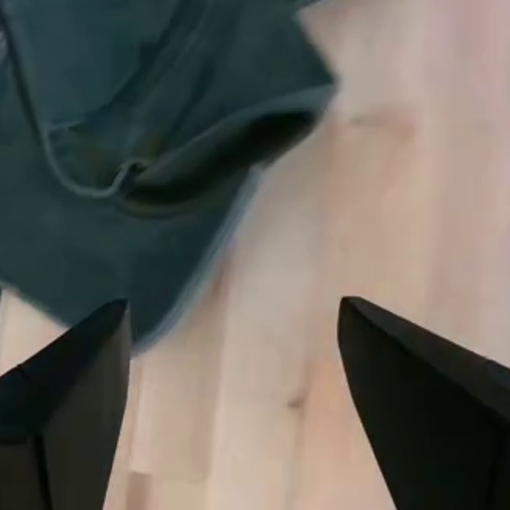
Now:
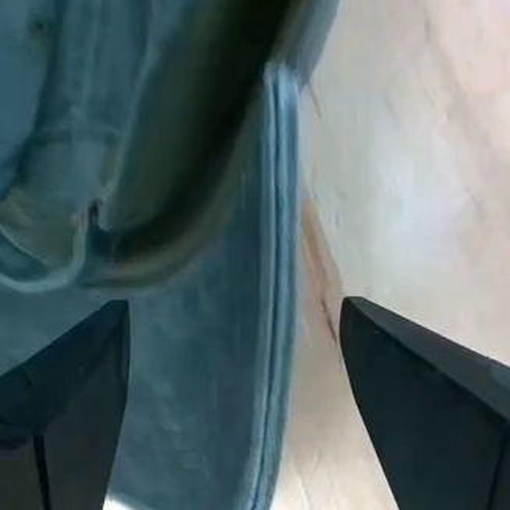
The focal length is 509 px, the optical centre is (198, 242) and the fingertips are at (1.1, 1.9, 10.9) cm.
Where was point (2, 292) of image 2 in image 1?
[55, 182]
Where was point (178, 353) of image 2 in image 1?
[142, 257]
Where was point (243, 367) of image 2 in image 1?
[179, 280]
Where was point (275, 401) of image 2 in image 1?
[191, 294]
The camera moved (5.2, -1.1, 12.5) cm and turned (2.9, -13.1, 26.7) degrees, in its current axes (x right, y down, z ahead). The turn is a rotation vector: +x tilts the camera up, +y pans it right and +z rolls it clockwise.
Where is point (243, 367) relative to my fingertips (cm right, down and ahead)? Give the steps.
In image 1: (179, 280)
Lens distortion: small
With the camera's turn undone = (179, 280) rotated by (-2.9, 13.1, -26.7) degrees = (318, 284)
Parallax in y = 284 - 367 = -83 px
Pixels from centre = 284 - 242 = 42 px
Depth = (focal length * move down - pixels from centre * move ahead) / parallax = (509 * (-1.1) - 42 * 12.5) / (-83) = (-559.9 - 525) / (-83) = -1084.9 / (-83) = 13.1 cm
Right of the camera = (x - centre x) * depth / focal length = (243 - 198) * 13.1 / 509 = 1.2 cm
Down from the camera = (y - centre y) * depth / focal length = (367 - 242) * 13.1 / 509 = 3.2 cm
Offset = (right, down, depth) - fingertips = (1.2, 3.2, 13.1) - (1.1, 1.9, 10.9) = (0.1, 1.3, 2.2) cm
If I closed now, would that point be between the fingertips? no
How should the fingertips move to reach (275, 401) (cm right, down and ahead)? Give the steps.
In image 1: (191, 294)
Lens distortion: small
With the camera's turn undone = (191, 294) rotated by (-2.9, 13.1, -26.7) degrees = (337, 291)
Parallax in y = 291 - 401 = -110 px
Pixels from centre = 291 - 242 = 49 px
Depth = (focal length * move down - pixels from centre * move ahead) / parallax = (509 * (-1.1) - 49 * 12.5) / (-110) = (-559.9 - 612.5) / (-110) = -1172.4 / (-110) = 10.7 cm
Right of the camera = (x - centre x) * depth / focal length = (275 - 198) * 10.7 / 509 = 1.6 cm
Down from the camera = (y - centre y) * depth / focal length = (401 - 242) * 10.7 / 509 = 3.3 cm
Offset = (right, down, depth) - fingertips = (1.6, 3.3, 10.7) - (1.1, 1.9, 10.9) = (0.5, 1.4, -0.2) cm
If I closed now, would that point be between the fingertips? maybe
